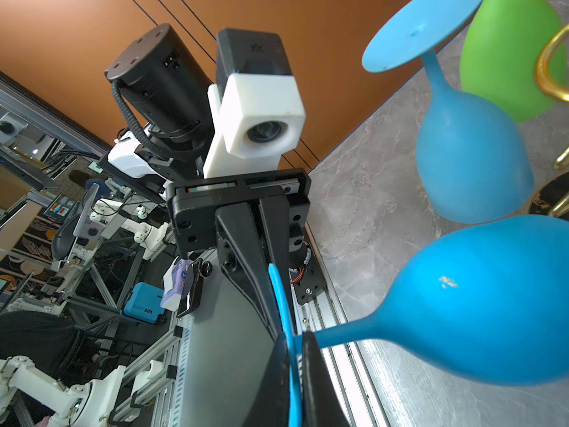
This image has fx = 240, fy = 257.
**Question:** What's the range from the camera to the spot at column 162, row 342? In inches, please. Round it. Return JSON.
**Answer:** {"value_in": 30}

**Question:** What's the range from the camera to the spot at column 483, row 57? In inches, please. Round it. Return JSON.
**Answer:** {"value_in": 8}

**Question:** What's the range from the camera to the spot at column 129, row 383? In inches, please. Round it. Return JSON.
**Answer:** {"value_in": 33}

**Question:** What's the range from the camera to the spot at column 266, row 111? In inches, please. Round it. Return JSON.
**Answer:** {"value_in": 4}

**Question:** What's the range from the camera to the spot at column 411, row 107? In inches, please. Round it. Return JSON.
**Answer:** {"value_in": 22}

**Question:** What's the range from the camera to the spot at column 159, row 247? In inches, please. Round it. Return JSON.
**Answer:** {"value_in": 51}

